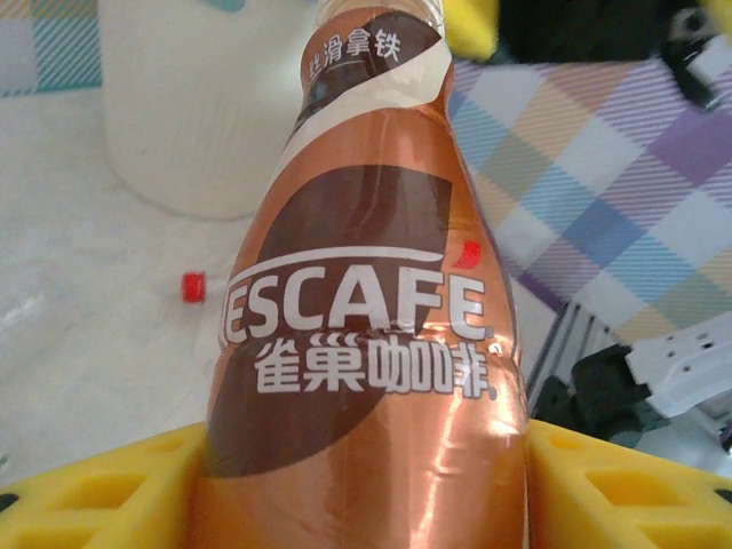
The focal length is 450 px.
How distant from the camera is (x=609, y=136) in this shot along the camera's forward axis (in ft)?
2.129

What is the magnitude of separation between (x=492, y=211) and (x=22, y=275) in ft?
2.220

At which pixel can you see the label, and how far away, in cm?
[366, 344], 6.4 cm

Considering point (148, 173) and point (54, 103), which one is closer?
point (148, 173)

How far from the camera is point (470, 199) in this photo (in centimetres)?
7.8

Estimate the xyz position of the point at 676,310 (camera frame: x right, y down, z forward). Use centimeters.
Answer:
(49.7, 5.4, 69.7)

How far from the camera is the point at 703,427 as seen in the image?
0.682 m

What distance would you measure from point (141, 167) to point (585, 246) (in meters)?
0.660

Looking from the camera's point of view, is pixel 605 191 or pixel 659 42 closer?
pixel 659 42

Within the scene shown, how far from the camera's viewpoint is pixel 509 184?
2.485 feet

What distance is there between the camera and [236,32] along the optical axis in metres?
0.374

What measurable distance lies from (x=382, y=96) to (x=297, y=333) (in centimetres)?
4.6

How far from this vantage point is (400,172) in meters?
0.074

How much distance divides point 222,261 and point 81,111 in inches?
11.47

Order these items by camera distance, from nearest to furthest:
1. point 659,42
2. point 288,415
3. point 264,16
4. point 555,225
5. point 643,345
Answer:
point 288,415, point 659,42, point 264,16, point 643,345, point 555,225

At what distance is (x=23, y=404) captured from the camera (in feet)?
1.118

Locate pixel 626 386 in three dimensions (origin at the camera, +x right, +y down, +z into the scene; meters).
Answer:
(0.258, 0.106, 0.430)

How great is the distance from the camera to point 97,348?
39.1 centimetres
